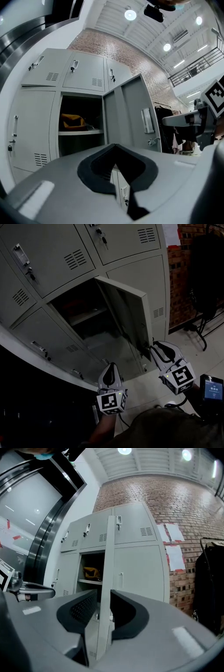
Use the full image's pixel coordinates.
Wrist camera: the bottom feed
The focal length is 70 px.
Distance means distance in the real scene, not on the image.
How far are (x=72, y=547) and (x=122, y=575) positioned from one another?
503mm

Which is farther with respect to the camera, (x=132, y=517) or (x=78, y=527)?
(x=78, y=527)

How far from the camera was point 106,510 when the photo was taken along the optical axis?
0.55 metres

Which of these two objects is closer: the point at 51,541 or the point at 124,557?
the point at 124,557

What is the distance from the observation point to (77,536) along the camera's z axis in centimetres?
57.0

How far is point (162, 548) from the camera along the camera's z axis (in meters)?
0.31

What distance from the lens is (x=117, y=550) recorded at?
39.5cm

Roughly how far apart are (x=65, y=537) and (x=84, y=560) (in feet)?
1.34

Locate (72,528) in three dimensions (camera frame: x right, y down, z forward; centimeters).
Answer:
(-46.1, -37.4, 65.7)

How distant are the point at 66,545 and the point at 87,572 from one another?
39.5 centimetres

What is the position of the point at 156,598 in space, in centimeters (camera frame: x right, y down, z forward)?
(20.8, 18.0, 25.8)

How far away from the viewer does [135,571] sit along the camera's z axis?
0.33 metres

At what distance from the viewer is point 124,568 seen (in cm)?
35.1

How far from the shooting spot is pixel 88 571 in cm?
50.4

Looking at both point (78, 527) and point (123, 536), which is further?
point (78, 527)

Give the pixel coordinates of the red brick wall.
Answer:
(184,505)

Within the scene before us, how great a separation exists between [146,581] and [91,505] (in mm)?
1960

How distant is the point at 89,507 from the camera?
4.153 feet
